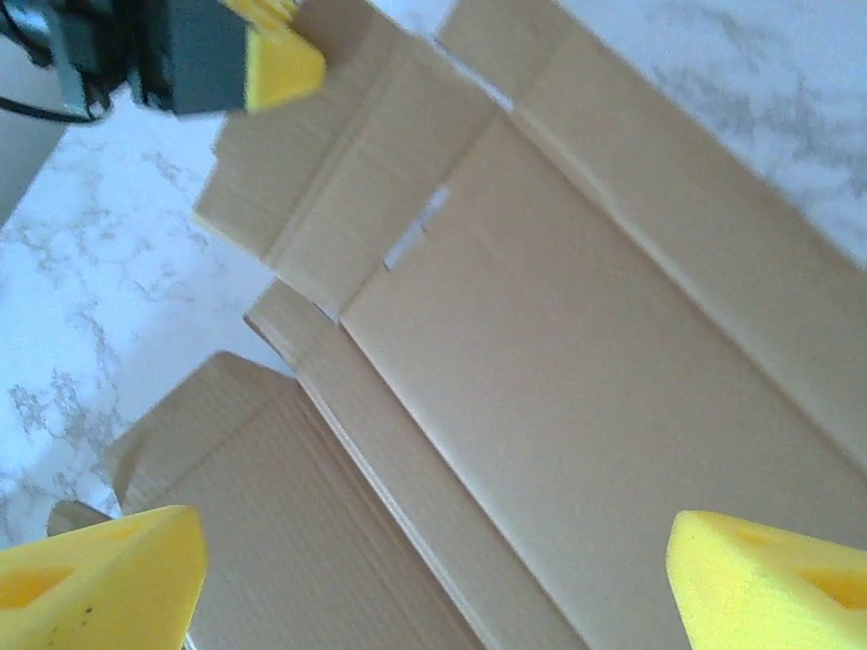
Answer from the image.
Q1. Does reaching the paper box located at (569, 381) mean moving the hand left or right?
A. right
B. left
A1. A

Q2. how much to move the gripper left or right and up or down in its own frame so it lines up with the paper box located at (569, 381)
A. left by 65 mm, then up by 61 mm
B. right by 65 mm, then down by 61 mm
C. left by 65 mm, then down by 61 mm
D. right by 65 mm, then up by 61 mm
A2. B

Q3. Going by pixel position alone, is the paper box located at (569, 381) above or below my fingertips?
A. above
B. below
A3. A

